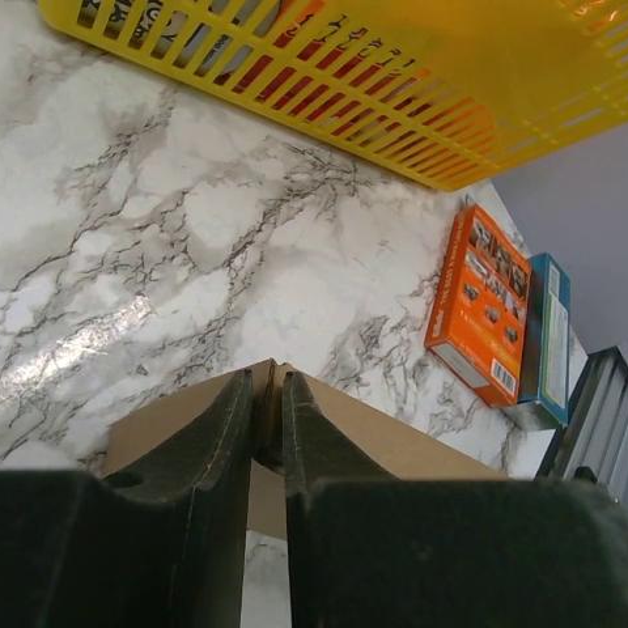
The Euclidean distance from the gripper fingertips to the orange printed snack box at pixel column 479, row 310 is 34 cm.
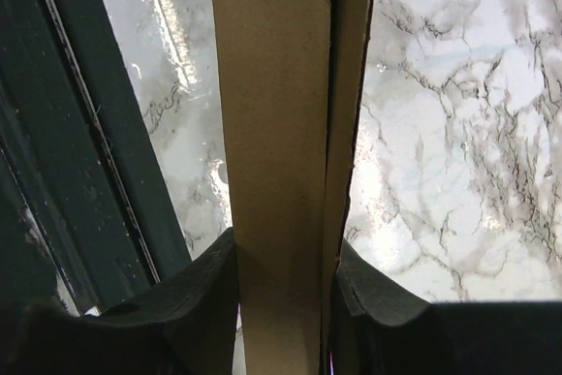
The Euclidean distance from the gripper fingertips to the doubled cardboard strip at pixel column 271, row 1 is 9 cm.
